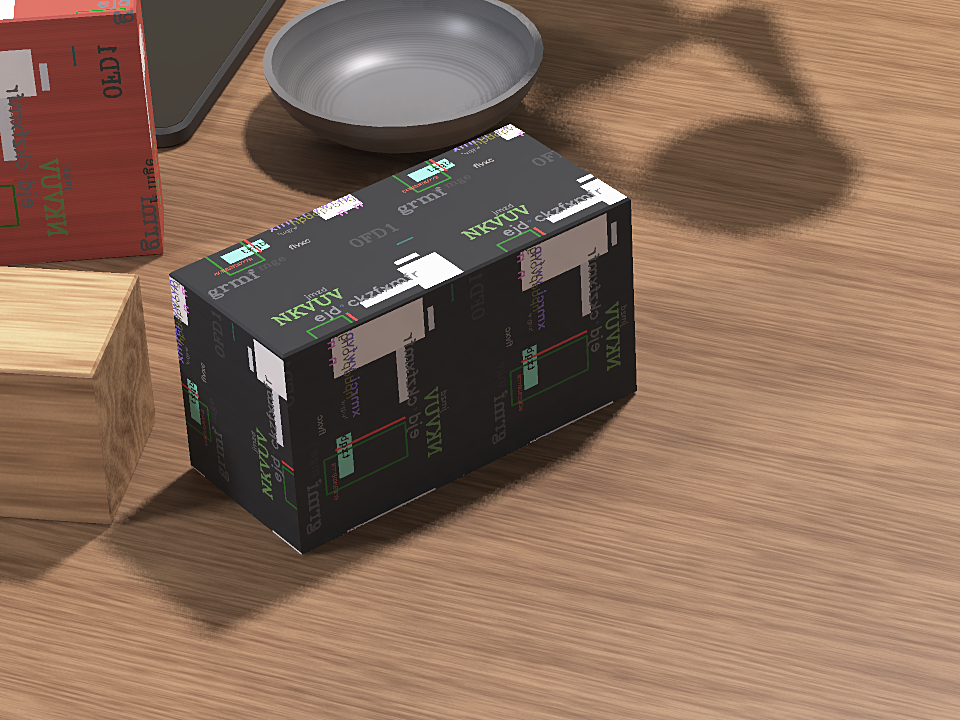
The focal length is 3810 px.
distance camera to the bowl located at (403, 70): 1.360 m
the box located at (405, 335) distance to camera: 1.120 m
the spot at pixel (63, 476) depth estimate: 1.143 m
